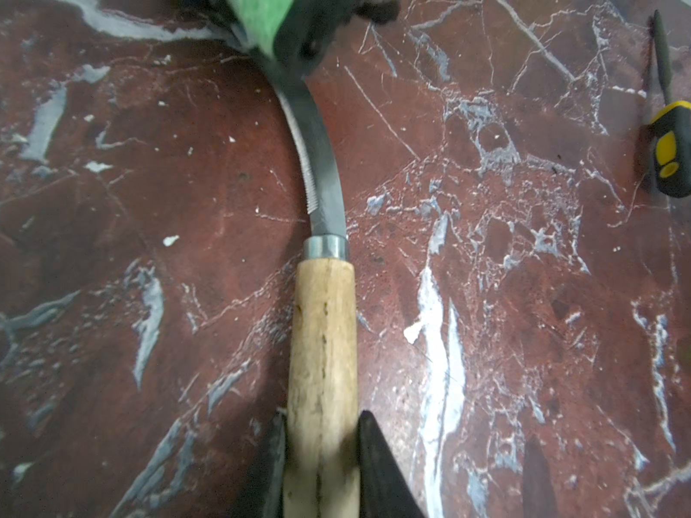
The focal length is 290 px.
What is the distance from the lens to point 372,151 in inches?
5.58

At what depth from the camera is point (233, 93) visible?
0.429ft

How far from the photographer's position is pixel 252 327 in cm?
10.5

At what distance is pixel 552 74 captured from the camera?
0.195 meters

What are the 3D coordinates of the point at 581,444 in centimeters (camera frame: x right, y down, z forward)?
(9.6, 7.1, 12.7)

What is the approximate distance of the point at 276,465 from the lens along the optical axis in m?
0.070

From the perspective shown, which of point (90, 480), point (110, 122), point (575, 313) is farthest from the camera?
point (575, 313)

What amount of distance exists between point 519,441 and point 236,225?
0.453 ft

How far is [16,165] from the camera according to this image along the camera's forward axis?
0.098m

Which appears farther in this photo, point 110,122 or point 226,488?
point 110,122

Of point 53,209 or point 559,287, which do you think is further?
point 559,287

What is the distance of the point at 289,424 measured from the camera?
0.085 meters

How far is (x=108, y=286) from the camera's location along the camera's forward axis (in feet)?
0.314

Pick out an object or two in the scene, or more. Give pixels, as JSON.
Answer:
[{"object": "black-and-yellow screwdriver", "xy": [671, 147]}]

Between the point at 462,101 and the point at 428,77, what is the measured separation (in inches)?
0.90

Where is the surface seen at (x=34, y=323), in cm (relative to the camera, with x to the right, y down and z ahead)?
(-10.3, 2.0, 8.7)

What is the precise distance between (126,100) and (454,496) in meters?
0.195

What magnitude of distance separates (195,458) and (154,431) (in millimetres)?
16
